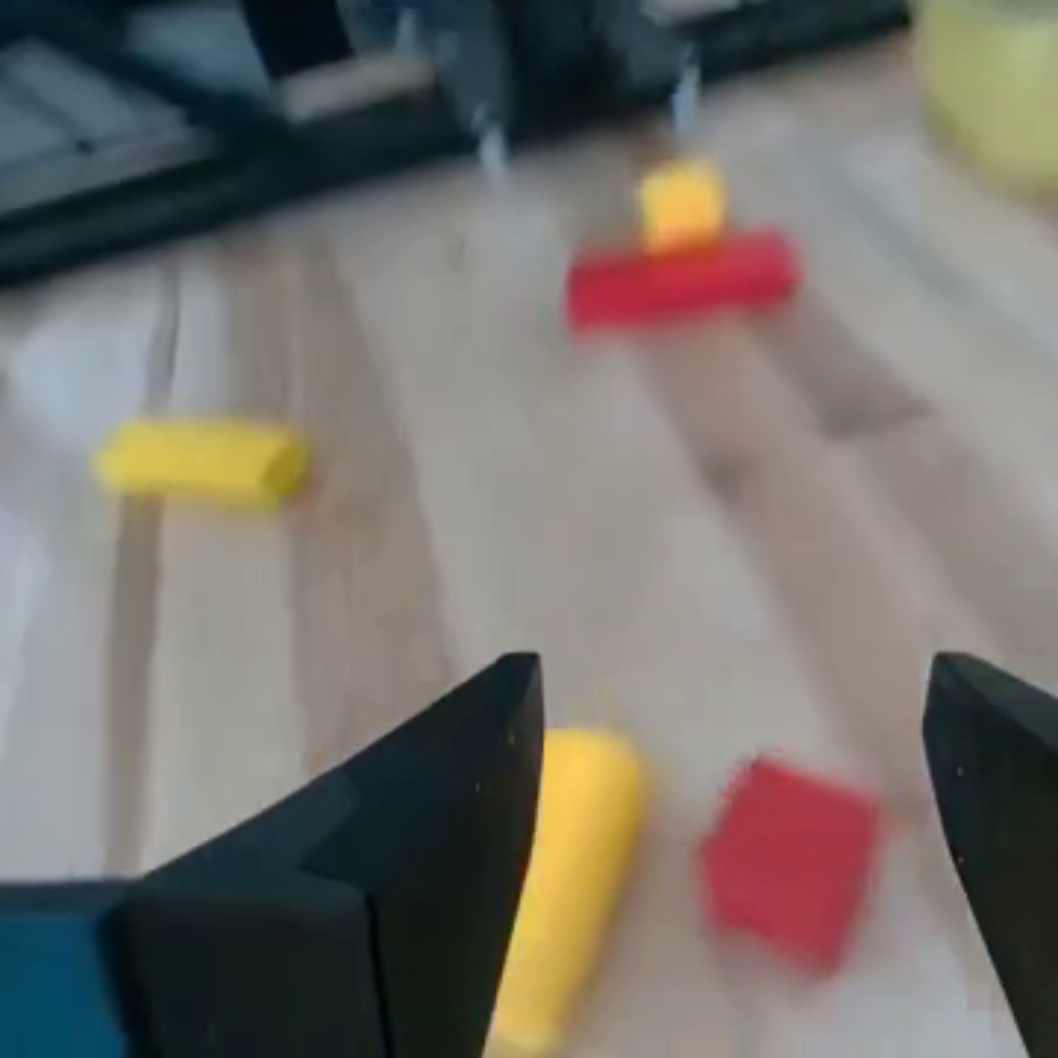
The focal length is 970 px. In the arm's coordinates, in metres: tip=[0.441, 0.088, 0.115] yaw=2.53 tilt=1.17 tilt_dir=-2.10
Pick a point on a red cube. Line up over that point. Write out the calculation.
Red cube: pixel (792, 853)
Where the gripper would land: below the picture
Gap right in the picture ≈ 0.001 m
Gap up in the picture ≈ 0.029 m
Picture right, in the arm's axes = (cos(yaw), sin(yaw)) = (cos(2.53), sin(2.53)) = (-0.819, 0.574)
Picture up, in the arm's axes = (-sin(yaw), cos(yaw)) = (-0.574, -0.819)
Move = gap right × picture right + gap up × picture up = 0.001 × (-0.819, 0.574) + 0.029 × (-0.574, -0.819) = (-0.017, -0.023) m
Goal = tip + move = (0.441, 0.088) + (-0.017, -0.023) = (0.424, 0.065) m
Length of the move = √((-0.017)² + (-0.023)²) = 0.029 m
Lined up before the move (within 0.02 m)? 0.029 ≥ 0.02, so no
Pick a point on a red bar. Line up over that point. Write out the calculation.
Red bar: pixel (683, 280)
Where the gripper would land: below the picture
Gap right in the picture ≈ -0.017 m
Gap up in the picture ≈ 0.268 m
Picture right, in the arm's axes = (cos(yaw), sin(yaw)) = (cos(2.53), sin(2.53)) = (-0.819, 0.574)
Picture up, in the arm's axes = (-sin(yaw), cos(yaw)) = (-0.574, -0.819)
Move = gap right × picture right + gap up × picture up = -0.017 × (-0.819, 0.574) + 0.268 × (-0.574, -0.819) = (-0.140, -0.229) m
Goal = tip + move = (0.441, 0.088) + (-0.140, -0.229) = (0.301, -0.141) m
Length of the move = √((-0.140)² + (-0.229)²) = 0.268 m
Lined up before the move (within 0.02 m)? 0.268 ≥ 0.02, so no
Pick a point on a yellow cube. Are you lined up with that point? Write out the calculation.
Yellow cube: pixel (683, 204)
Where the gripper would land: below the picture
Gap right in the picture ≈ -0.013 m
Gap up in the picture ≈ 0.301 m
Picture right, in the arm's axes = (cos(yaw), sin(yaw)) = (cos(2.53), sin(2.53)) = (-0.819, 0.574)
Picture up, in the arm's axes = (-sin(yaw), cos(yaw)) = (-0.574, -0.819)
Move = gap right × picture right + gap up × picture up = -0.013 × (-0.819, 0.574) + 0.301 × (-0.574, -0.819) = (-0.162, -0.254) m
Goal = tip + move = (0.441, 0.088) + (-0.162, -0.254) = (0.279, -0.166) m
Length of the move = √((-0.162)² + (-0.254)²) = 0.301 m
Lined up (within 0.02 m)? 0.301 ≥ 0.02, so no
